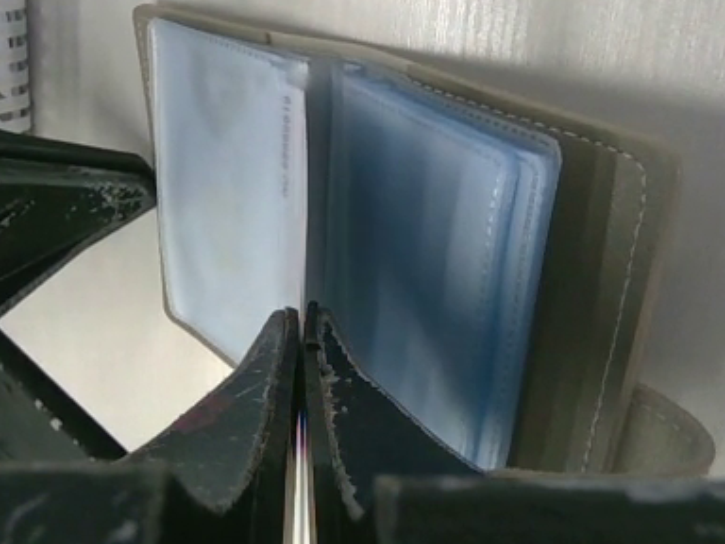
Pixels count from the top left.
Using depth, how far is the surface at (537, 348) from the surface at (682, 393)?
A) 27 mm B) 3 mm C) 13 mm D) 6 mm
A
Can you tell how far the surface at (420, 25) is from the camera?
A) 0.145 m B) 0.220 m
A
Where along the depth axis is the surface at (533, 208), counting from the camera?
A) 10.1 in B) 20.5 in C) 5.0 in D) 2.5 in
C
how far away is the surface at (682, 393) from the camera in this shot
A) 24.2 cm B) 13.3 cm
B
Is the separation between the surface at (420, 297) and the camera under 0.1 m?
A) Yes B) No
B
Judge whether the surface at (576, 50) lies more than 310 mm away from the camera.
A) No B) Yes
A
